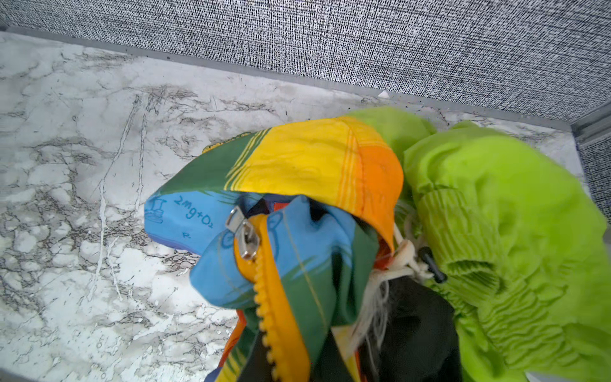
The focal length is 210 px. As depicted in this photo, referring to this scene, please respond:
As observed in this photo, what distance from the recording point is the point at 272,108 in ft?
1.234

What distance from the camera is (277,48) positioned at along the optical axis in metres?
0.389

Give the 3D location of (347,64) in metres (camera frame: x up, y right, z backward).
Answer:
(0.201, 0.089, -0.386)

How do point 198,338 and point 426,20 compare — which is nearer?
point 198,338

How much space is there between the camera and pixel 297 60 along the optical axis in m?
0.399

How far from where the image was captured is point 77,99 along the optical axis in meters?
0.370

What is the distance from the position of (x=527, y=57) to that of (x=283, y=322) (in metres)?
0.477

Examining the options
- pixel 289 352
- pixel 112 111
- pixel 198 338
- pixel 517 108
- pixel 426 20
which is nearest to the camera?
pixel 289 352

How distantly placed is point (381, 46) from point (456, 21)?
100 millimetres

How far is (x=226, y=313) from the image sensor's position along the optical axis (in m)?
0.267

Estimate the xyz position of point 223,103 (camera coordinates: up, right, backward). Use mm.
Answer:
(132, -131, -376)

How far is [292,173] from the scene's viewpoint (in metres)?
0.100

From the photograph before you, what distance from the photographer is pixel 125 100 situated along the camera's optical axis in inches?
14.65

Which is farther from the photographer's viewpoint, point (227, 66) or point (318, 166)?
point (227, 66)

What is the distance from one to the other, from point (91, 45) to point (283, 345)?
0.616 m

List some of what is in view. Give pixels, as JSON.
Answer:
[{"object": "yellow zip", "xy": [274, 298]}, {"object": "black cloth", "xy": [413, 324]}, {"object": "lime green garment", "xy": [496, 231]}]

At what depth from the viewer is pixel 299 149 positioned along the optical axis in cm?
11.1

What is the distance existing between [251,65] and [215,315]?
408mm
